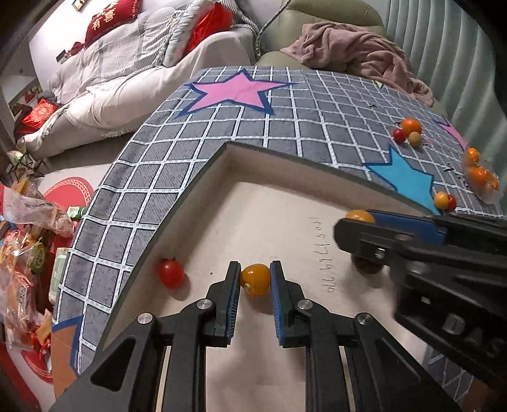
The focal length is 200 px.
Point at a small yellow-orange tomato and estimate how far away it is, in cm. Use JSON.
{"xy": [255, 279], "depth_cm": 11.5}
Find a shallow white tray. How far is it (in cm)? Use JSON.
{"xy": [285, 165], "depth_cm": 16.4}
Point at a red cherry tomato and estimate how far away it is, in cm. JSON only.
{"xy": [171, 273], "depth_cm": 12.3}
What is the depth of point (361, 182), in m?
0.14
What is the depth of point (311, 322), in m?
0.07
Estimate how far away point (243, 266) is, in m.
0.14
